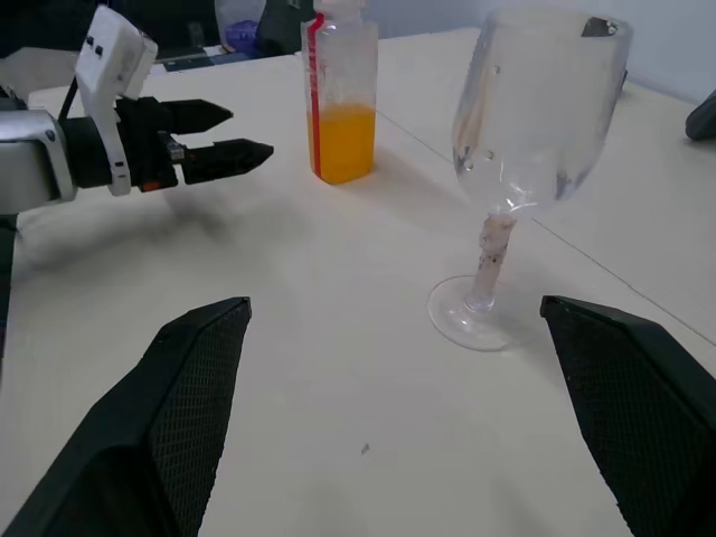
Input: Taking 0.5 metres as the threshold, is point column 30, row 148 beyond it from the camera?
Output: No.
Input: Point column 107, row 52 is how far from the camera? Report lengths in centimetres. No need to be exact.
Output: Relative to the camera, point column 107, row 52 sits at a depth of 26 centimetres.
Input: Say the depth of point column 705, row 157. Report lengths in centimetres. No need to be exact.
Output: Point column 705, row 157 appears at a camera distance of 46 centimetres.
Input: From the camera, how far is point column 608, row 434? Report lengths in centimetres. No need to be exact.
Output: Along the camera's viewing axis, point column 608, row 434 is 8 centimetres out.
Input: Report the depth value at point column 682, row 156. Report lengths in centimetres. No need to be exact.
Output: Looking through the camera, point column 682, row 156 is about 46 centimetres away.
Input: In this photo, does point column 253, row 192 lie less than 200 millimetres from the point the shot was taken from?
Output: No.
